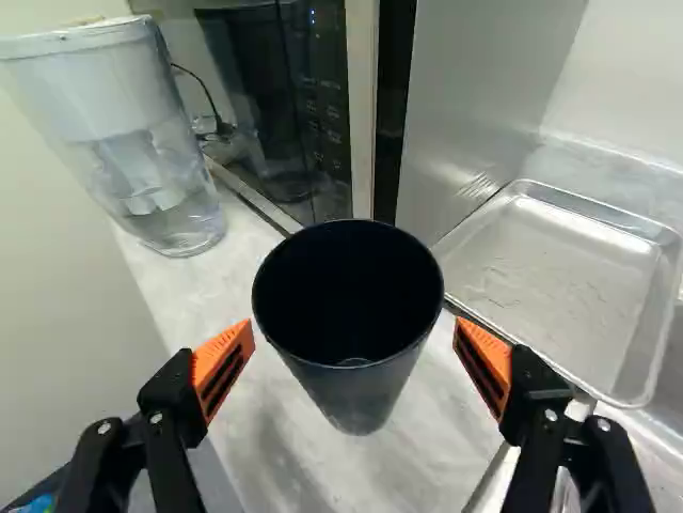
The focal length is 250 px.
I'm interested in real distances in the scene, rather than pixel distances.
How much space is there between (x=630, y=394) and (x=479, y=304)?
13.7 centimetres

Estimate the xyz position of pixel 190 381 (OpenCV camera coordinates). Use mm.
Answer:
(-71, 51, 110)

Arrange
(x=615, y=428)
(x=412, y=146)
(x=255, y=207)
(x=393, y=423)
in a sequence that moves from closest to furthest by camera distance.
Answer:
(x=615, y=428), (x=412, y=146), (x=393, y=423), (x=255, y=207)

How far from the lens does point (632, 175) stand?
0.35 metres

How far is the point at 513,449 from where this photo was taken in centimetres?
19.5

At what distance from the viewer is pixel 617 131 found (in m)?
0.35

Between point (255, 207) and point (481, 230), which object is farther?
point (255, 207)

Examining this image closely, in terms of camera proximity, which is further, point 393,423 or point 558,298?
point 558,298

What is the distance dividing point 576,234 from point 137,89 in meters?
0.56

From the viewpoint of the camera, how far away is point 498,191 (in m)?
0.41

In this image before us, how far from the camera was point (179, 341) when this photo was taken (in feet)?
0.91

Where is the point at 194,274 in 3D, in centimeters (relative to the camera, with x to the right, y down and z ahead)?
(-21.4, 1.0, 34.4)

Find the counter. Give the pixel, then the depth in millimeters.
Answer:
(284,454), 203 millimeters

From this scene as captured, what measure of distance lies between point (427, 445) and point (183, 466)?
0.597 ft

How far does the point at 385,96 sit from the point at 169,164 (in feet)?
0.88

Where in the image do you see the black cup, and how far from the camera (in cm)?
(358, 397), 11.5 cm

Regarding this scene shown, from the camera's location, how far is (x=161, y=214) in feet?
1.05

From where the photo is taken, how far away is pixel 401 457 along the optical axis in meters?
0.20

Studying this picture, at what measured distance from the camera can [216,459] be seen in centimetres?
20.4
